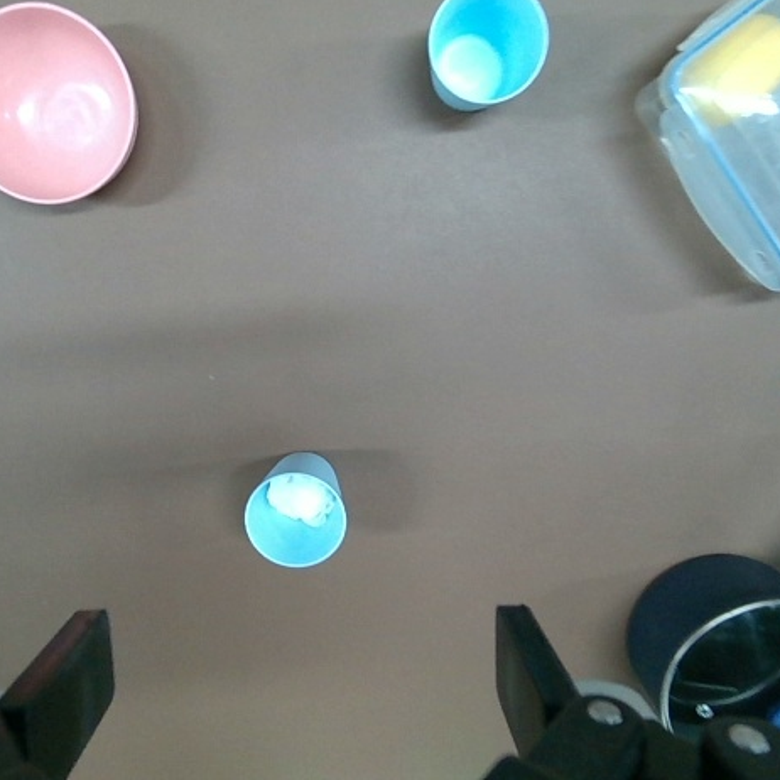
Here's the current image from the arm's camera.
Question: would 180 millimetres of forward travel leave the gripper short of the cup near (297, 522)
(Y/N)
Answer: Y

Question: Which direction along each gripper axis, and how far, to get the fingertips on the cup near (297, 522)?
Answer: Move the gripper 2.8 centimetres to the left, 10.5 centimetres down and 37.2 centimetres forward.

